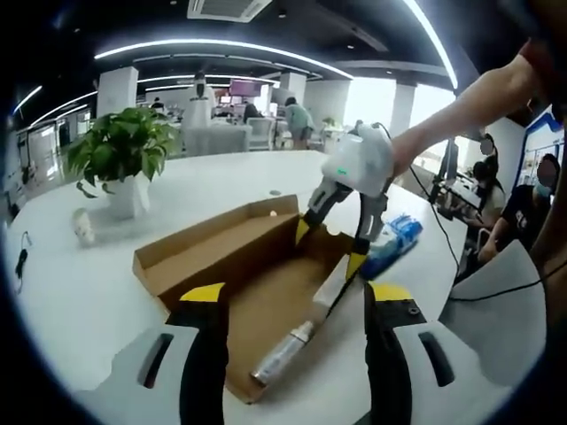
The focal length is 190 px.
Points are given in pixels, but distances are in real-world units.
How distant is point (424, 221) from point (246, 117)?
2959 mm

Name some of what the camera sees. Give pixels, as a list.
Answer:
- white table (81, 293)

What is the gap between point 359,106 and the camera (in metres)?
4.873

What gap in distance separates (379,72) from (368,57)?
109.8cm

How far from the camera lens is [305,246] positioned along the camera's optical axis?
0.380 meters

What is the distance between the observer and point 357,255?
0.239m

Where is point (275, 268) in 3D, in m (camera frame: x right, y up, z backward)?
(-0.031, -0.120, -0.340)

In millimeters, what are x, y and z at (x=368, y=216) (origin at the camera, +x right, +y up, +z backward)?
(100, -15, -232)

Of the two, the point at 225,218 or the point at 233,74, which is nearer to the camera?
the point at 225,218

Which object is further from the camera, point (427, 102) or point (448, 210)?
point (427, 102)

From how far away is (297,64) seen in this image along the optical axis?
4.564 metres

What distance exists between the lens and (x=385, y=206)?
22.3 centimetres

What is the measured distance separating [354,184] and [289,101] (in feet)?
12.619

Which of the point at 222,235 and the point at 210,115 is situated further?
the point at 210,115

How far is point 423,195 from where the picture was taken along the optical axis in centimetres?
206.8

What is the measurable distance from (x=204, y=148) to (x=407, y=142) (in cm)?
115.4

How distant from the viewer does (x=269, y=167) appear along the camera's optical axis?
0.891 m

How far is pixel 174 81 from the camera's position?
4.355m
